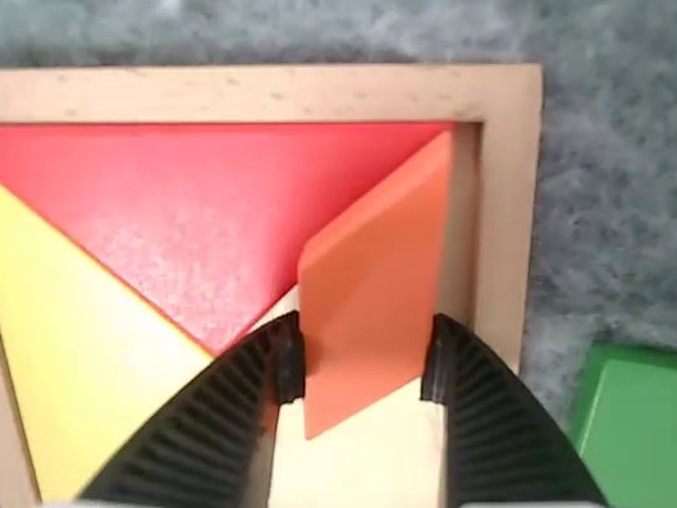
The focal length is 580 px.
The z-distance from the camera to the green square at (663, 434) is 12 centimeters.
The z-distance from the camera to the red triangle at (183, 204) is 11 centimeters.
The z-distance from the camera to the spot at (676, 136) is 10 centimeters.
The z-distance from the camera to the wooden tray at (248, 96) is 10 centimeters.
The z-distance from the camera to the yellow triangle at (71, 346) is 13 centimeters.
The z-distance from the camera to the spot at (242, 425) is 9 centimeters.
